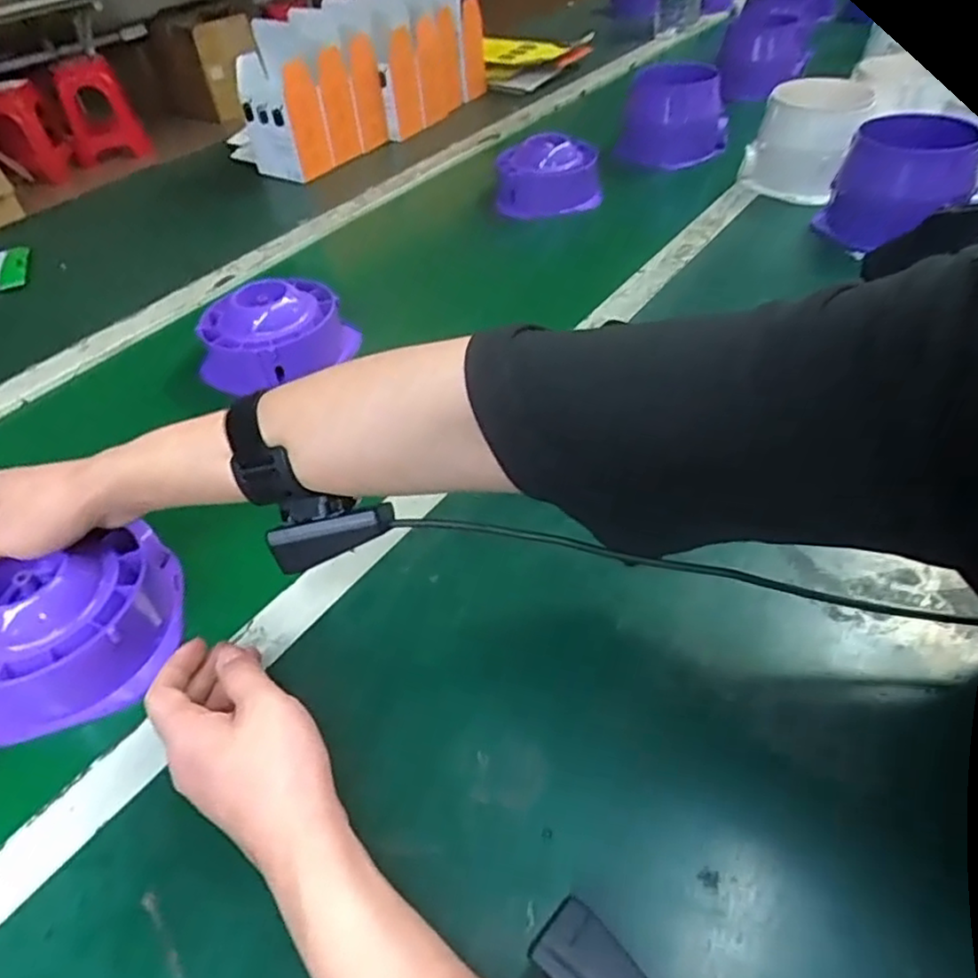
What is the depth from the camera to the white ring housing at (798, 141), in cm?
83.3
